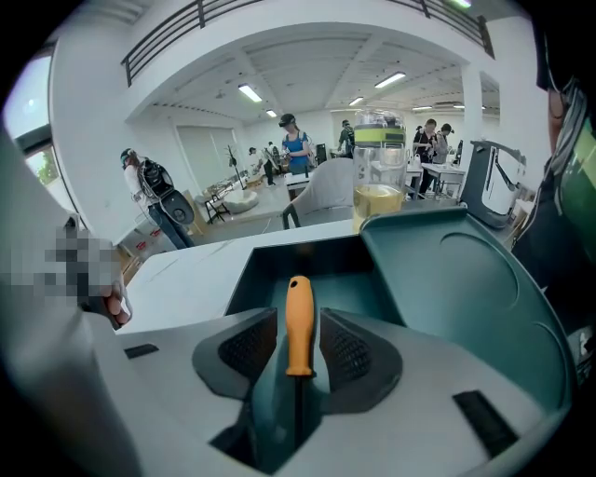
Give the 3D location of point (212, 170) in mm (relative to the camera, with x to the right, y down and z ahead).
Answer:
(-2479, -1975, 3456)

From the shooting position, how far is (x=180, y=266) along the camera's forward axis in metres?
0.240

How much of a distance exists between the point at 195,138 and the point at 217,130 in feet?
4.189

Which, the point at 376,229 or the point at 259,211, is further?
the point at 259,211

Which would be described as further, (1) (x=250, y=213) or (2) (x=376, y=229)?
(1) (x=250, y=213)

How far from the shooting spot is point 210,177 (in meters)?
3.393

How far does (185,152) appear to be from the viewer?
7.730 feet

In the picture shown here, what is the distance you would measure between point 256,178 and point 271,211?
2541mm

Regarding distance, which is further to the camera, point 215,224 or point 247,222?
point 215,224

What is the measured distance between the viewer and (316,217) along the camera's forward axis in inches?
33.71

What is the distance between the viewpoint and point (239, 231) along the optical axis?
192.8 cm

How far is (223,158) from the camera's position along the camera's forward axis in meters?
3.933

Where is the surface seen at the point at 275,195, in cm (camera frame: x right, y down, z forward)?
(-67.4, -126.0, 387.3)

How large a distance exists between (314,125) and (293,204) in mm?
5947

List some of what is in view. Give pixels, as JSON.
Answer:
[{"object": "orange-handled screwdriver", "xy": [298, 312]}, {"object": "teal container", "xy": [253, 271]}]

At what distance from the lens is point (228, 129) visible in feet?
13.332

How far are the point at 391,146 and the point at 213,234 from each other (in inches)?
97.74

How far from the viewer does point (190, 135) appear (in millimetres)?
2423
